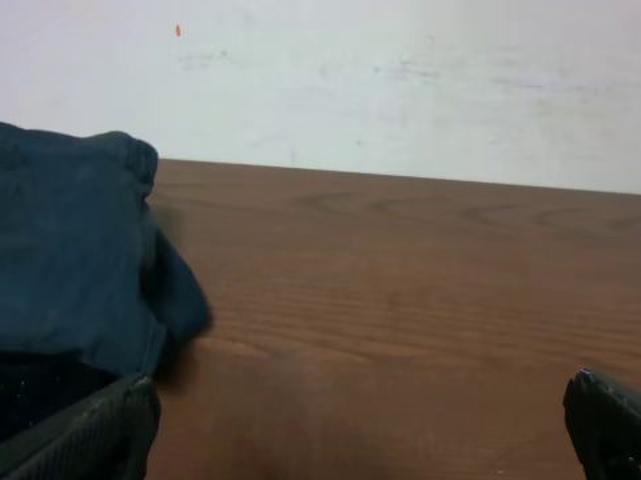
<question>How far does the pale wall at (469, 80) lie from the point of view of this shot? Use cm. A rough figure will do.</question>
<answer>54</answer>
<question>distance camera pixel (570, 116)
Use cm. A rough figure will do.</question>
<answer>56</answer>
<question>Report the depth value at pixel (160, 134). Use cm. A rough figure will do.</question>
<answer>60</answer>
